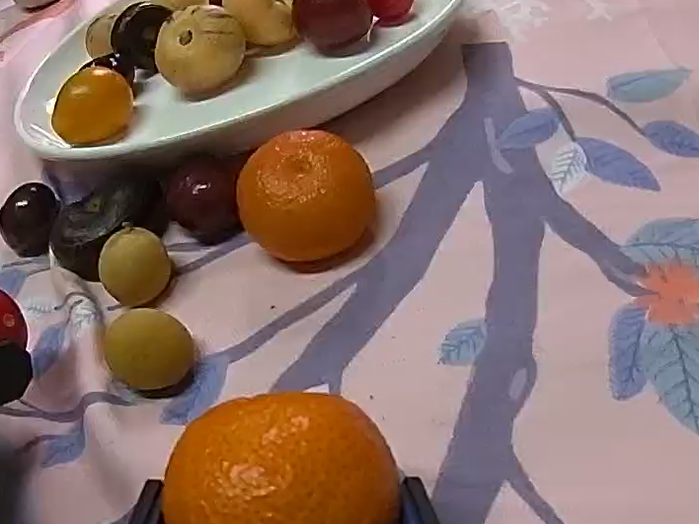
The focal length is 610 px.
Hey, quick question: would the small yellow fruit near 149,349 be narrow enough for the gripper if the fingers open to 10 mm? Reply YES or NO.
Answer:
NO.
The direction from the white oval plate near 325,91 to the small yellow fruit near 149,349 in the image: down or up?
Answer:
Down.
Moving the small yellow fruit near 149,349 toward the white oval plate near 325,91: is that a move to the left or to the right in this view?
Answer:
Right.
